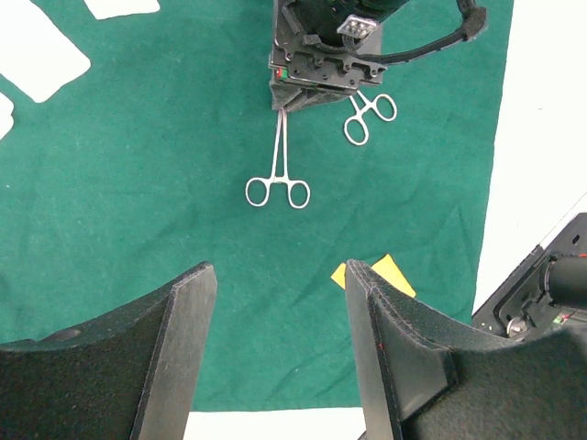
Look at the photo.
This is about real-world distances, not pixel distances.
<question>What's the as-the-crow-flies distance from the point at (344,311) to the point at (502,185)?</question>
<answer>They're about 24.3 centimetres apart.</answer>
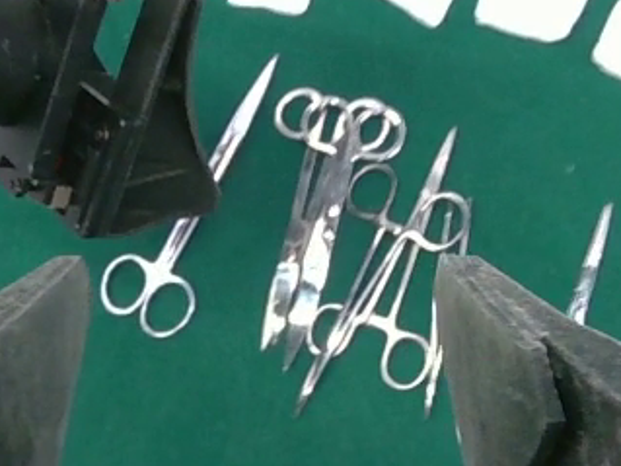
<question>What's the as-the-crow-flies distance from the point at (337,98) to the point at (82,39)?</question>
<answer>They're about 16.5 centimetres apart.</answer>
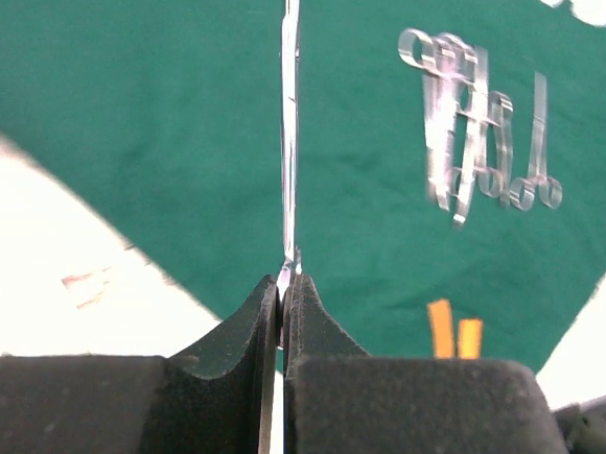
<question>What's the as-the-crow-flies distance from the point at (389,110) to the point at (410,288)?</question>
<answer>They're about 14.7 centimetres apart.</answer>
